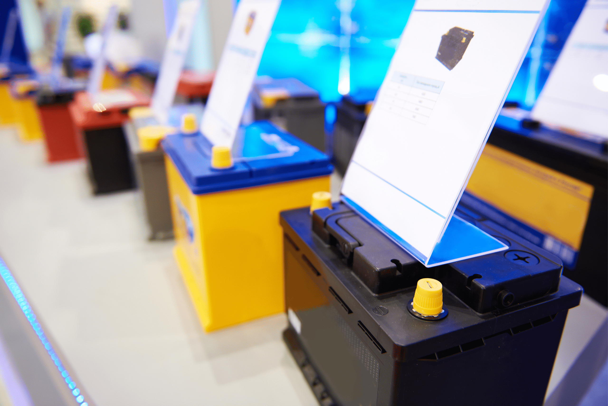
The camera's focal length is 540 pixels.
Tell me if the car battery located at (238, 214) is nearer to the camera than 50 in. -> Yes
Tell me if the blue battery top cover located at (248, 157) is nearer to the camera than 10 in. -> No
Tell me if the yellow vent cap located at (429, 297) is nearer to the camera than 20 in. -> Yes
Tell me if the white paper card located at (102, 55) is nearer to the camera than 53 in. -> Yes
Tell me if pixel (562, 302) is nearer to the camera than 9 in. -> No
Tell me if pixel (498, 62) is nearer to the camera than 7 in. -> No
